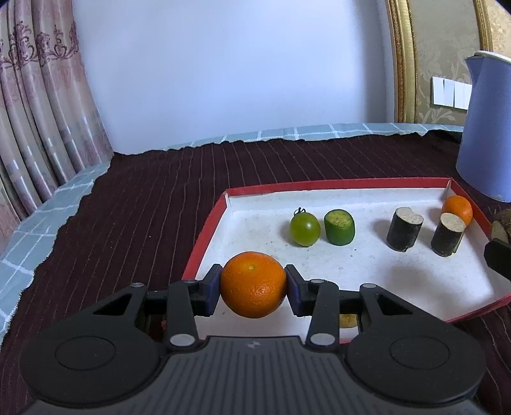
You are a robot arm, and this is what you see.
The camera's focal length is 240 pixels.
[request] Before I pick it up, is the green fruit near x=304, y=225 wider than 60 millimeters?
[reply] No.
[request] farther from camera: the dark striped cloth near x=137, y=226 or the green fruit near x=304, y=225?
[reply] dark striped cloth
